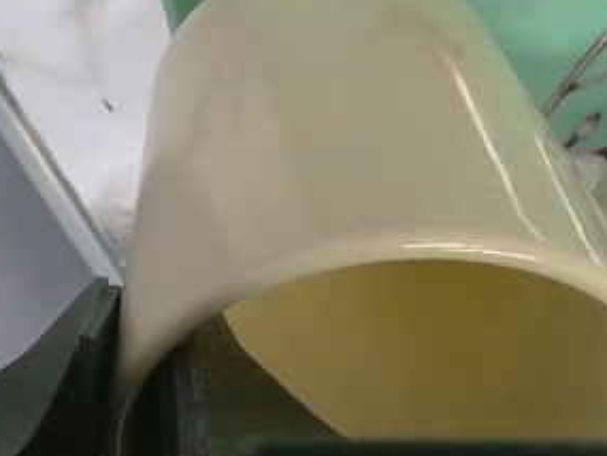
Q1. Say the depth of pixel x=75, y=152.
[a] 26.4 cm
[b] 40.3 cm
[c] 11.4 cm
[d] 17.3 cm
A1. a

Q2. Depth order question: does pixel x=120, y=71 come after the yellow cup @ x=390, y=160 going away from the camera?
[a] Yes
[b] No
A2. a

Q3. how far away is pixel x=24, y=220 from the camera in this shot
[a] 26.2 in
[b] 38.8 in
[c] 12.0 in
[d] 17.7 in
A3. c

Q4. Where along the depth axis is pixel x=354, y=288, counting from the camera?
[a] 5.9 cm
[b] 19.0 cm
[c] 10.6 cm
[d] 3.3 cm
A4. b

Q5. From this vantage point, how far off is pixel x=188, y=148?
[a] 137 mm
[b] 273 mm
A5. a

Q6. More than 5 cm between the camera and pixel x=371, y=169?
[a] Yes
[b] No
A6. a

